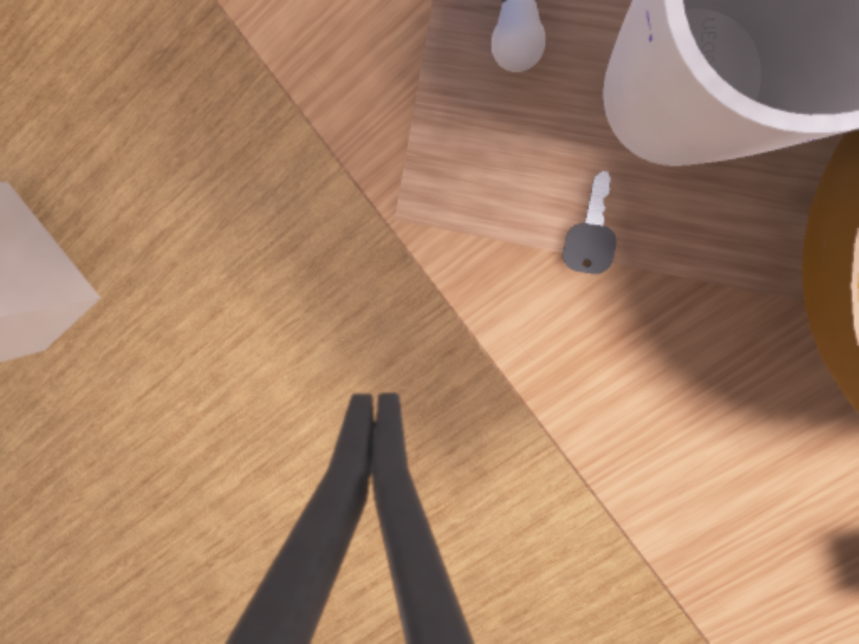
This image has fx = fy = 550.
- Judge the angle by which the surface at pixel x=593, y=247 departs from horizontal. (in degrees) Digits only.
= 0
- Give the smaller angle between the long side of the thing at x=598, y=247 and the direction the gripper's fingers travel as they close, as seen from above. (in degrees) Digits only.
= 81
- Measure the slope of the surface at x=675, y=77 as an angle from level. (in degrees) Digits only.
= 90
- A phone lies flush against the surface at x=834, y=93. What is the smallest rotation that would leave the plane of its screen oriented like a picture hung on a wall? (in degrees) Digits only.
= 1
